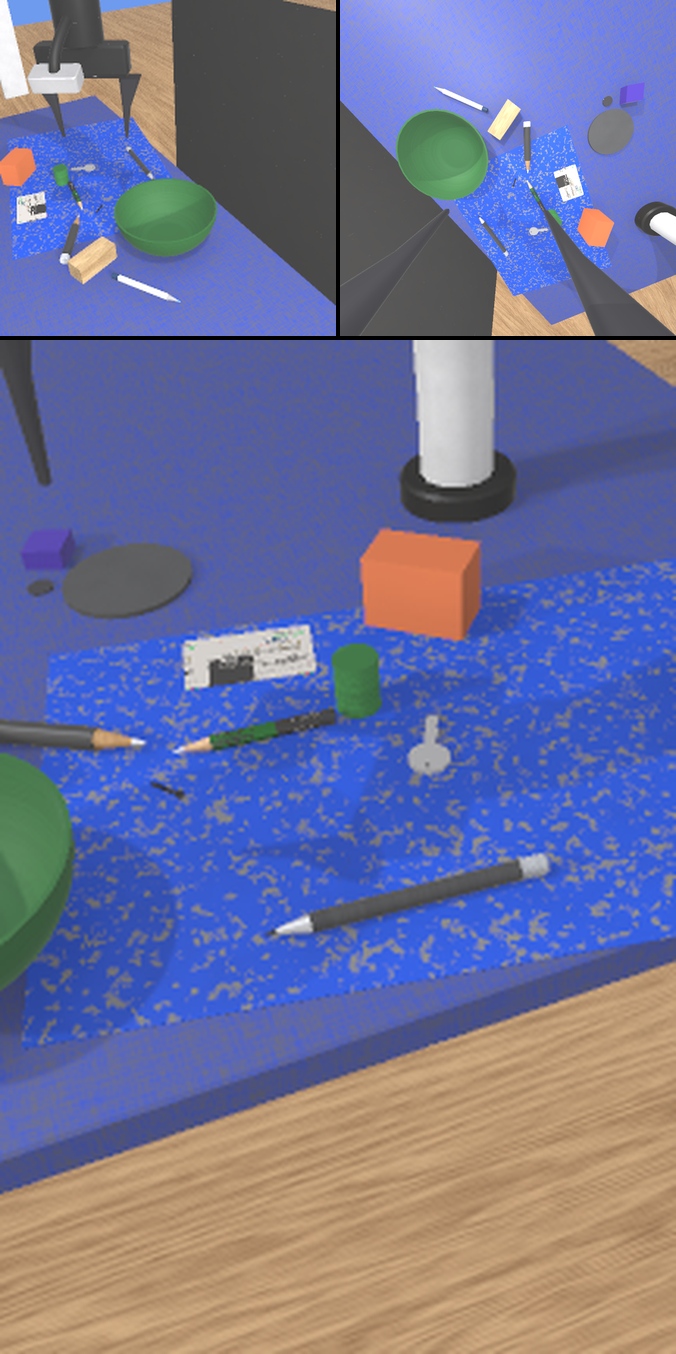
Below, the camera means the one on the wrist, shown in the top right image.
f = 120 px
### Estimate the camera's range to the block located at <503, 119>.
9.6 inches

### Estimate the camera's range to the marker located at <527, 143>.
10.6 inches

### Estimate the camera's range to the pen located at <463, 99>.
10.0 inches

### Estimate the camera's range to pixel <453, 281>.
20.9 inches

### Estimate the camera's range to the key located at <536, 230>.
13.4 inches

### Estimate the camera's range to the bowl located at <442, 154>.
11.3 inches

